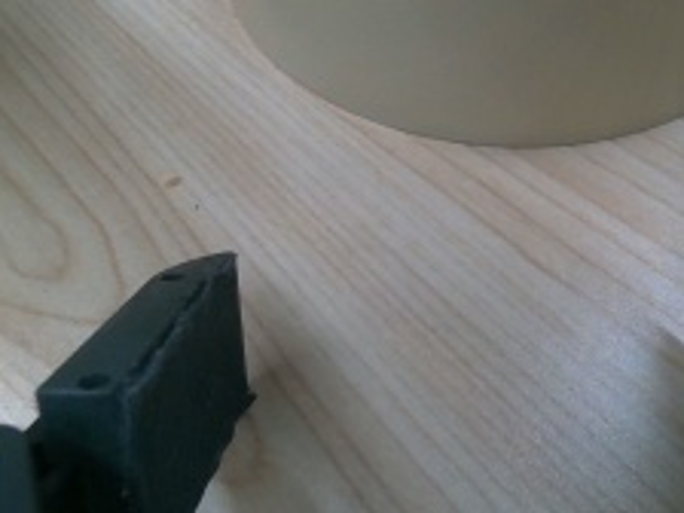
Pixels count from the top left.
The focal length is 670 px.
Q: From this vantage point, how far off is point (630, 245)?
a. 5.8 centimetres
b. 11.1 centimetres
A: b. 11.1 centimetres
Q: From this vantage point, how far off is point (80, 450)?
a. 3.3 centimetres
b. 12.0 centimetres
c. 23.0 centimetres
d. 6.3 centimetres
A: d. 6.3 centimetres
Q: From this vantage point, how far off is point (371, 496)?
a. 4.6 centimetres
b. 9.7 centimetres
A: b. 9.7 centimetres
